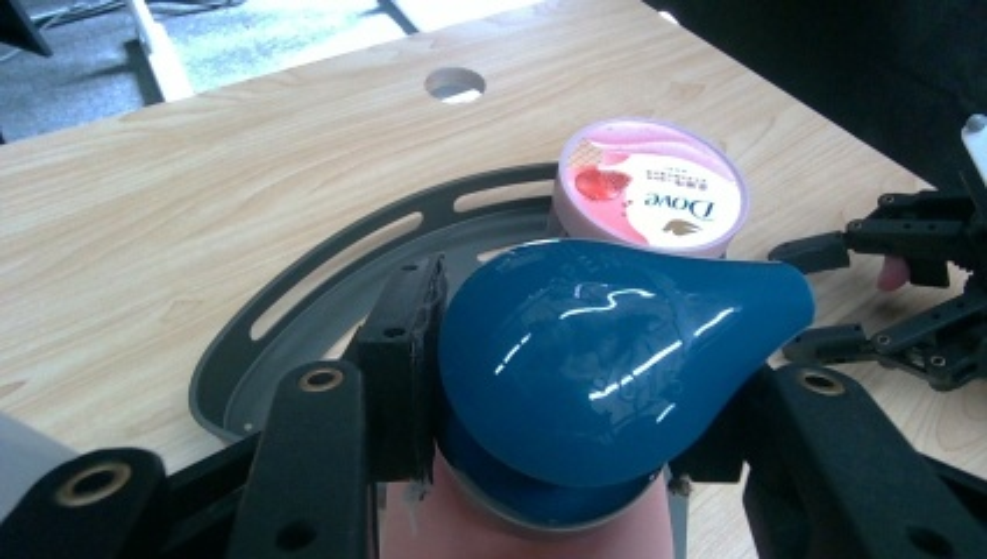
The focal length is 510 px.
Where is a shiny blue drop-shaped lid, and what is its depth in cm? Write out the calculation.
Position in the image: (606, 350)
Edges: (442, 346), (740, 383)
Size in the image = sqrt((740 - 442)^2 + (383 - 346)^2) = 300 px
Real size: about 4.5 cm
Depth = focal length * real size / size in the image = 510 * 4.5 / 300 = 7.7 cm
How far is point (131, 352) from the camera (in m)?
0.257
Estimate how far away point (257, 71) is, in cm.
140.2
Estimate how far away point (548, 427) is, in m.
0.069
